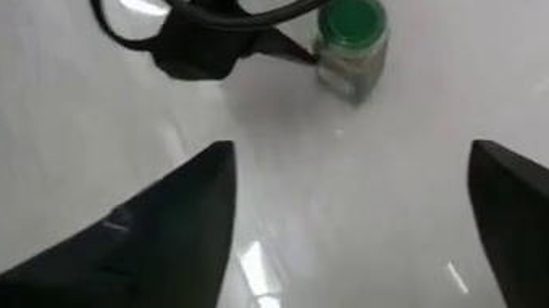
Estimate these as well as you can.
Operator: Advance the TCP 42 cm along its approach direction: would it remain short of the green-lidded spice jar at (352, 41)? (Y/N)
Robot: N
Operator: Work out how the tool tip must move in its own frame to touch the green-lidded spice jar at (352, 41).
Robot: 1.2 cm right, 3.7 cm down and 22.4 cm forward
